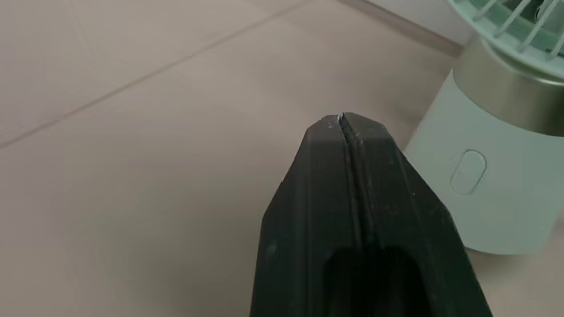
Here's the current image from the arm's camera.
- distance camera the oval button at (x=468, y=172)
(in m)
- around 0.176 m
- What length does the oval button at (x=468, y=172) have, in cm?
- around 2.1 cm
